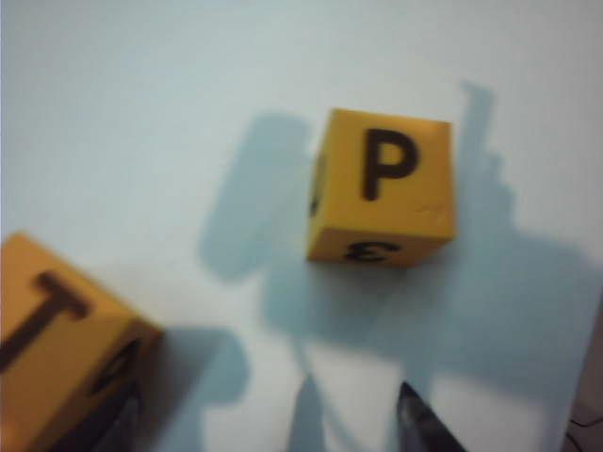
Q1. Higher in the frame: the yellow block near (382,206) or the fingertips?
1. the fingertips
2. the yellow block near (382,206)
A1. 2

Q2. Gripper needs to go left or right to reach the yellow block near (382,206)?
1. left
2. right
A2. 2

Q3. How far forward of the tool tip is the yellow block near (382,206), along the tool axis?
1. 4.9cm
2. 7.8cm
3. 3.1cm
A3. 2

